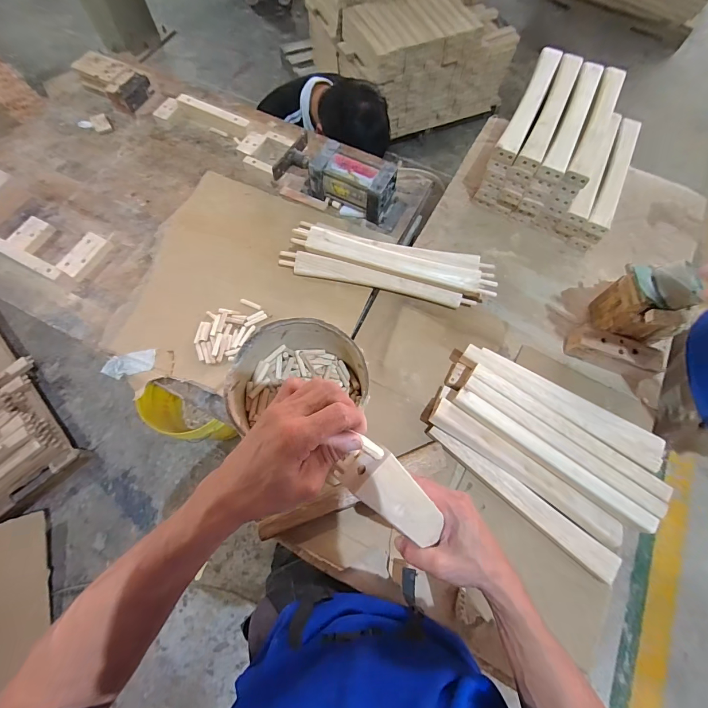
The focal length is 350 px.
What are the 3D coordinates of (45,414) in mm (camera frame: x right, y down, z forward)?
(-1196, 234, 1348)

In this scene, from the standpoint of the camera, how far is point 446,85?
1642 millimetres

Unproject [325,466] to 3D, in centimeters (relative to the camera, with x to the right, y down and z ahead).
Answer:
(-2.4, 9.3, 28.8)

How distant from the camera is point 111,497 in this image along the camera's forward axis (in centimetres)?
131.4

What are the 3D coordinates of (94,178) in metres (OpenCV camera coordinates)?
(-0.637, -0.430, 0.854)

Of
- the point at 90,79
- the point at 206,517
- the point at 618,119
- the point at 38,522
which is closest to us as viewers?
the point at 206,517

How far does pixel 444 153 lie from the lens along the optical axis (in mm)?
1796

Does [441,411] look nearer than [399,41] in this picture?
Yes

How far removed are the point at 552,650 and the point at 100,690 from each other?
1.303 ft

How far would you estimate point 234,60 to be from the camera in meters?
2.072

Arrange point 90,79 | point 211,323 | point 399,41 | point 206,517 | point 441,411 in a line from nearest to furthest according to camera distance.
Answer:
point 206,517 → point 441,411 → point 211,323 → point 90,79 → point 399,41

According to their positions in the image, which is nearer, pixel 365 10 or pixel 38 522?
pixel 38 522

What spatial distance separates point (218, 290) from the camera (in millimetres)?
746

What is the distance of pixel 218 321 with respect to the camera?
726mm

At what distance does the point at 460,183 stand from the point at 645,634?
1588 mm

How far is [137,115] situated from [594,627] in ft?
4.893

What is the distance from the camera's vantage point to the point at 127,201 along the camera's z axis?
0.839 metres

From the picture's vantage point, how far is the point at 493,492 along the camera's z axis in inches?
24.67

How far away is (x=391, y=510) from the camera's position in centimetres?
33.1

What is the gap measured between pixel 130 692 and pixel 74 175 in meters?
1.527

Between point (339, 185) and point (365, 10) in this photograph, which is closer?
point (339, 185)

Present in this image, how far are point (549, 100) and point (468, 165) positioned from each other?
20.4cm

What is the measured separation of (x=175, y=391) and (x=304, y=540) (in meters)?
0.386
